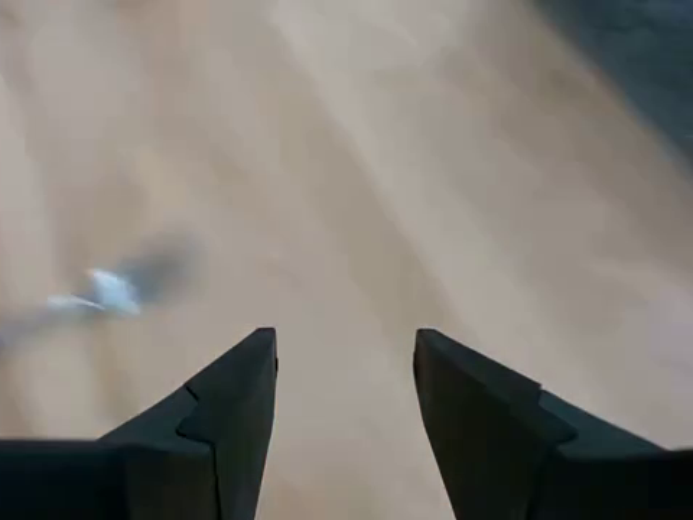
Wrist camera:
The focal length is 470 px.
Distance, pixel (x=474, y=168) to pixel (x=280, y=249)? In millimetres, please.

146

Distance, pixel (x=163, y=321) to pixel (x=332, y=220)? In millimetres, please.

118

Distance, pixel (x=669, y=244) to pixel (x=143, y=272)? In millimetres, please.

335

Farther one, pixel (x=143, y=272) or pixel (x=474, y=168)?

pixel (x=474, y=168)

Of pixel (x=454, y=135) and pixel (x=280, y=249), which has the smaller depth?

pixel (x=280, y=249)

